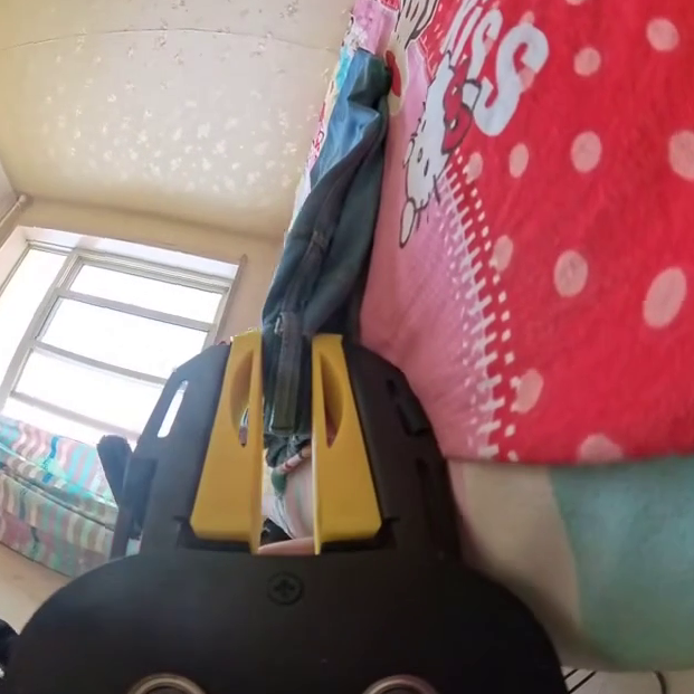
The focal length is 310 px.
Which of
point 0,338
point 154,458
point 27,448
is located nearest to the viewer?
point 154,458

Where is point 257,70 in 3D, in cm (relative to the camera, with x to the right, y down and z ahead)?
(-32.7, -122.0, 103.0)

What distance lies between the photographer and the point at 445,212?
3.48 inches

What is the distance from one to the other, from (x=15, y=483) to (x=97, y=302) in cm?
121.2

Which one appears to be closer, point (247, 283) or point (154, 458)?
point (154, 458)

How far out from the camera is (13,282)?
136.1 cm

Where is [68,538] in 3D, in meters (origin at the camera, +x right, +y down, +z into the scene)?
(-1.039, 0.765, 0.759)

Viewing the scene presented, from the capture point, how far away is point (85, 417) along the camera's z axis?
127.6 cm

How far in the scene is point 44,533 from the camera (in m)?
0.788

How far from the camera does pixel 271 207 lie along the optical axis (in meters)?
1.741

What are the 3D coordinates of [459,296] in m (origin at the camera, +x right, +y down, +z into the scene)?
(0.029, -0.012, 0.077)

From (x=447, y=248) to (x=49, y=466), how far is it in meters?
1.652

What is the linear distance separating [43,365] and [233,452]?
6.946ft

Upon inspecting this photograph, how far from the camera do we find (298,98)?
3.835 feet

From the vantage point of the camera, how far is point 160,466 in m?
0.062

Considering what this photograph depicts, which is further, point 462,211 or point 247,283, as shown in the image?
point 247,283

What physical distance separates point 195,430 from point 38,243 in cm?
278.2

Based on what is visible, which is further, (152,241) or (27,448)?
(152,241)

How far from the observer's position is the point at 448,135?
90 mm

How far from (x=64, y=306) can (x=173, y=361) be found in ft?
2.936

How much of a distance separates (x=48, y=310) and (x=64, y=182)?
36.40 inches

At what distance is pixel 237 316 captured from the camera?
166.2 cm

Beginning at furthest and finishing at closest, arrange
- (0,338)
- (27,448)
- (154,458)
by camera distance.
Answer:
(0,338) > (27,448) > (154,458)
